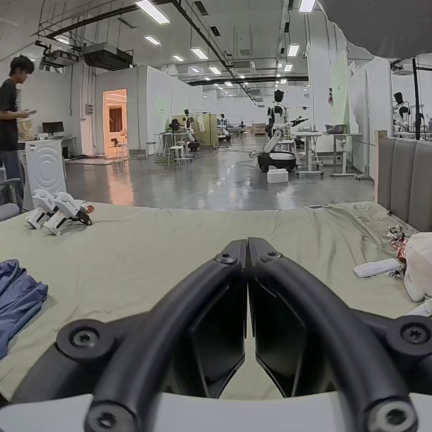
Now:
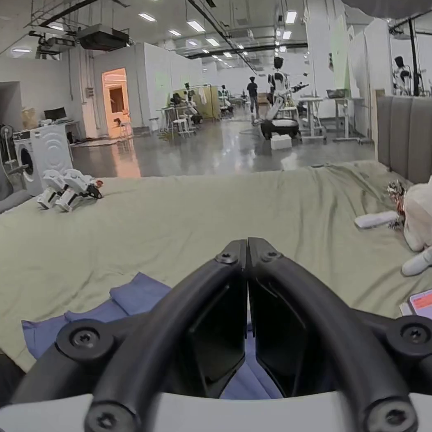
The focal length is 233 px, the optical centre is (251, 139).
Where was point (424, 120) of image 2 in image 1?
[428, 166]
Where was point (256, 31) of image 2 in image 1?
[258, 62]
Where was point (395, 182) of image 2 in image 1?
[396, 226]
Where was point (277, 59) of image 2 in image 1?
[278, 92]
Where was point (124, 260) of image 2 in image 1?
[111, 298]
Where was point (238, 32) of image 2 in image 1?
[241, 62]
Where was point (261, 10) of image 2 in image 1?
[264, 42]
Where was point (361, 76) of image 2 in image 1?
[361, 112]
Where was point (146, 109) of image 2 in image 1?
[144, 132]
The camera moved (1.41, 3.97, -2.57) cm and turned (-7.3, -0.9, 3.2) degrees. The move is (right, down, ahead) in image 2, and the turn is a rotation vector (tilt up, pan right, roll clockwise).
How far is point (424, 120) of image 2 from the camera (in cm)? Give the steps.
Same point in image 1: (428, 166)
Lens distortion: too large to triangulate
Depth ≈ 70.3 cm
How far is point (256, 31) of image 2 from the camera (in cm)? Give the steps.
Same point in image 1: (258, 62)
Lens distortion: too large to triangulate
Depth ≈ 742.4 cm
